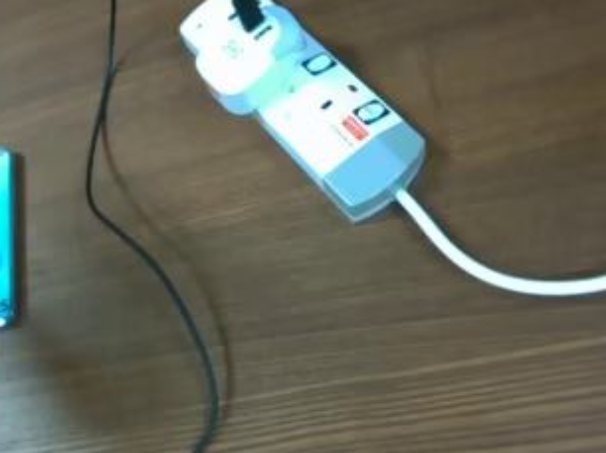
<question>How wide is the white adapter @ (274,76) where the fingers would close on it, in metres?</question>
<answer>0.067</answer>
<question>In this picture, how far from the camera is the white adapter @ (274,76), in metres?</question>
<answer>0.418</answer>
